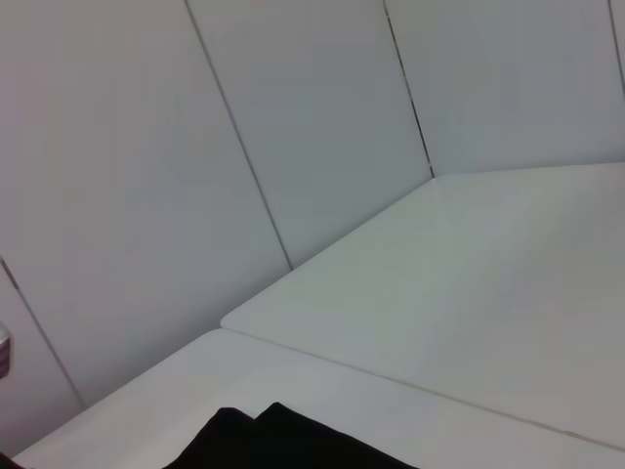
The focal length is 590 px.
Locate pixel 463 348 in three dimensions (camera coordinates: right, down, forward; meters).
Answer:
(0.152, 0.117, 0.622)

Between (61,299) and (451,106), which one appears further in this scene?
(451,106)

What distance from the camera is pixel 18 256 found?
0.795 metres

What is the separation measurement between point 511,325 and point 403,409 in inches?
6.13

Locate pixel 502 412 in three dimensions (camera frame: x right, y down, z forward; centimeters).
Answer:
(15.8, 15.2, 51.2)

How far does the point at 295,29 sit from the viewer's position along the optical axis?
0.979 meters

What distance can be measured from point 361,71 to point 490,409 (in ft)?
2.330

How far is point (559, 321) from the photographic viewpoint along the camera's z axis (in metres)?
0.604

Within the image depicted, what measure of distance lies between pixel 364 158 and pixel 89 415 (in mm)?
626

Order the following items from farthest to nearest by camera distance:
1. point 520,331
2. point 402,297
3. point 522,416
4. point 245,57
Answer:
1. point 245,57
2. point 402,297
3. point 520,331
4. point 522,416

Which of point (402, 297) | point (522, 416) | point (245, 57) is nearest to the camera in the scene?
point (522, 416)

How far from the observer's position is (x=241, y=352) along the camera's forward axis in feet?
2.621

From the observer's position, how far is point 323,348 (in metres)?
0.727

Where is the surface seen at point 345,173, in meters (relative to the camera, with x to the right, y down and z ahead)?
(0.049, -0.115, 1.076)

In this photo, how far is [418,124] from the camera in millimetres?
1160

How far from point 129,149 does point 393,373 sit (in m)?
0.499

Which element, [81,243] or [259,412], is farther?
[81,243]

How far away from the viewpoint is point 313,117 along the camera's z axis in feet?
3.356

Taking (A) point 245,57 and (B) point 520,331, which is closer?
(B) point 520,331

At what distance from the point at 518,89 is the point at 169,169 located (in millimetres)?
579

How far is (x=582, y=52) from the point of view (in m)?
0.883

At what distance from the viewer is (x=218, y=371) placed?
2.535ft

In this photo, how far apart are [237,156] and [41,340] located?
1.287 feet
